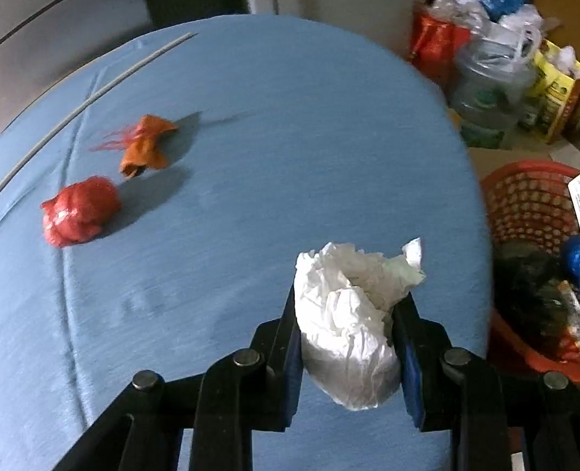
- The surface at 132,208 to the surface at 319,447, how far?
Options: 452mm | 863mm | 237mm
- 237mm
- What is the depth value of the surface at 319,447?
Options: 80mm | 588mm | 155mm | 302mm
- 155mm
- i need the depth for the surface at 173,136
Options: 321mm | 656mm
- 321mm
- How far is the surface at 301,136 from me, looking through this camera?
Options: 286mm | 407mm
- 286mm
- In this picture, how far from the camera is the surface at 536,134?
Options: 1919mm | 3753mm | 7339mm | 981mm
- 981mm
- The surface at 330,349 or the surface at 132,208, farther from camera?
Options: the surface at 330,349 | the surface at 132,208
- the surface at 132,208
